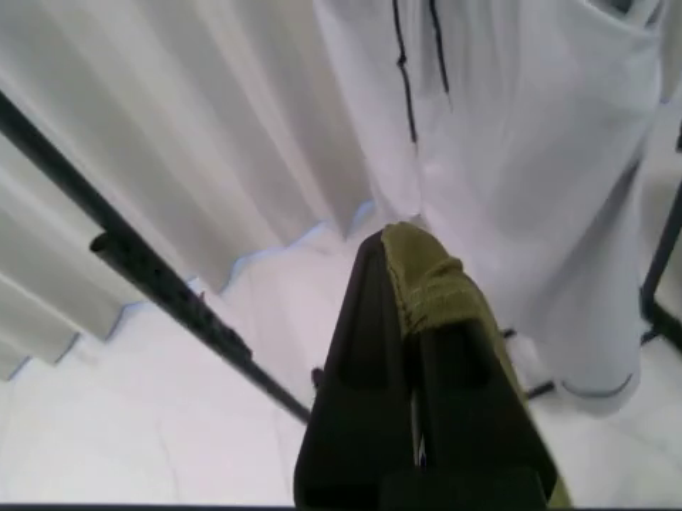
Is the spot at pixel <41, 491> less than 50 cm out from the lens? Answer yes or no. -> No.
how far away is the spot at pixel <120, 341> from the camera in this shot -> 139.2 cm.
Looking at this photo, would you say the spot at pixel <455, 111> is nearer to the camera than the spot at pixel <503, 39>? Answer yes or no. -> No.
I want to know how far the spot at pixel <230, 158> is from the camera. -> 116.3 cm.
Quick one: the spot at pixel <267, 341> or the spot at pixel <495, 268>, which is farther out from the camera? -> The spot at pixel <267, 341>.
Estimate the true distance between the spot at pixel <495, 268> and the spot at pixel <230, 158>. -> 85.3 cm.
